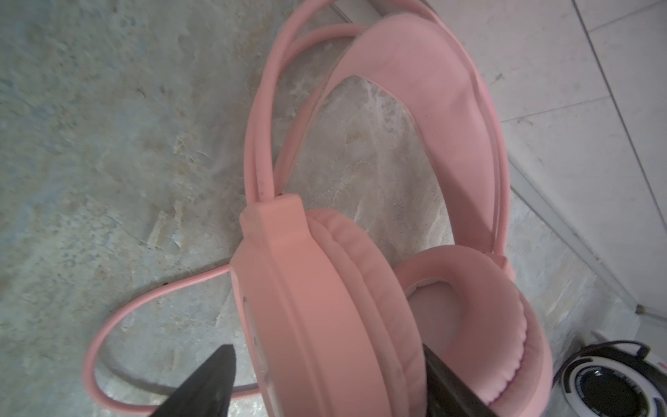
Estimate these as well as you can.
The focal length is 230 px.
Query: Which of these is closer to the viewer: point (132,93) or point (439,173)?
(1) point (439,173) (2) point (132,93)
Result: 2
Query: So how far away from us is point (114,245) in this picture?
(1) 11.4 cm (2) 22.3 cm
Result: 1
Query: What is the depth value of point (119,59)?
(1) 10.5 cm (2) 6.3 cm
Result: 1
Query: depth from camera for point (95,255)
(1) 11.1 cm (2) 23.9 cm (3) 5.2 cm
Result: 1
Query: Which is nearest the camera out of point (449,118) and point (452,388)?
(1) point (452,388) (2) point (449,118)
Result: 1
